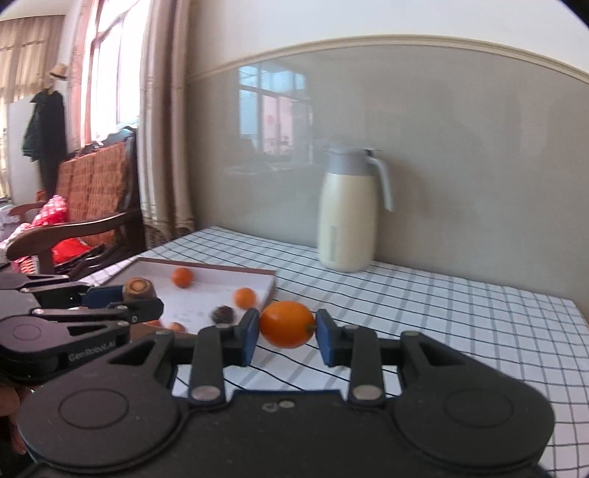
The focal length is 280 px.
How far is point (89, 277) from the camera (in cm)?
55.5
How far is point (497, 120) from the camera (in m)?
0.42
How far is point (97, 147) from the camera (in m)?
1.22
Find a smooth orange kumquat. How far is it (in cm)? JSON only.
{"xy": [287, 323], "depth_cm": 13.3}
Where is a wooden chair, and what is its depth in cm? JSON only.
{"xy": [84, 206], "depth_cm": 121.4}
